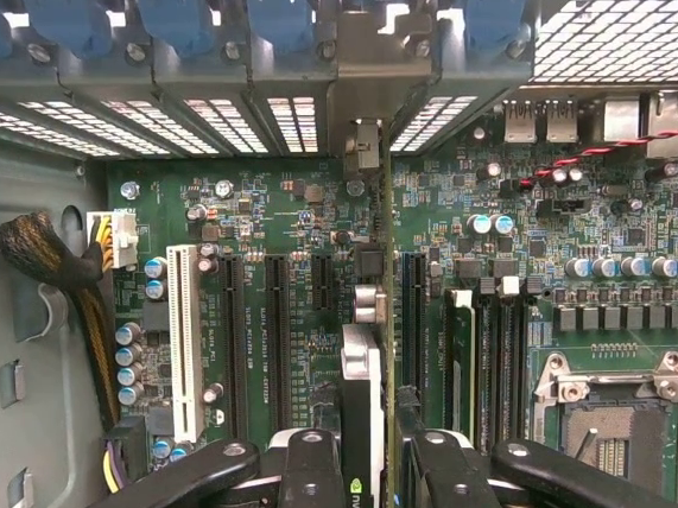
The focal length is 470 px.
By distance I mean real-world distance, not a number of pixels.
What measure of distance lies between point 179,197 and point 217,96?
0.348 feet

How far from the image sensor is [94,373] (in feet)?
0.664

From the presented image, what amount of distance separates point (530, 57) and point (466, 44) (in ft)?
0.050

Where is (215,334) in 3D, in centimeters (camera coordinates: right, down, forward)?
(-5.6, 3.7, 21.2)

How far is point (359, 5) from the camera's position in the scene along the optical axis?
0.096 meters

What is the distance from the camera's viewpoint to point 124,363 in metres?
0.205

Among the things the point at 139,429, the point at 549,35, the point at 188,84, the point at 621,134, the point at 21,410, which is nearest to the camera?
the point at 188,84

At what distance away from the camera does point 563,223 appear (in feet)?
0.702

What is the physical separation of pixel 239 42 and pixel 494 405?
188 millimetres

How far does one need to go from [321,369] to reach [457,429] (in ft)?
0.221

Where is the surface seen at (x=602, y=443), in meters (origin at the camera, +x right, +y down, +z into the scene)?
(0.125, 0.090, 0.218)

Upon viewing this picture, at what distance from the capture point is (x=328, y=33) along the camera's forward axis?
0.099 meters

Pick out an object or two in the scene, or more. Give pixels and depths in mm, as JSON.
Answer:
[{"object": "processor socket", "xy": [612, 429], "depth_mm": 217}, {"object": "gpu", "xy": [362, 376], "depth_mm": 140}]

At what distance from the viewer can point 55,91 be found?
0.343 ft

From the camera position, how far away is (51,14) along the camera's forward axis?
8.7 centimetres

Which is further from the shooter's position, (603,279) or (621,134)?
(603,279)

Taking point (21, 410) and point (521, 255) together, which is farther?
point (521, 255)

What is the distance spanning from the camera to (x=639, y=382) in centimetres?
21.3
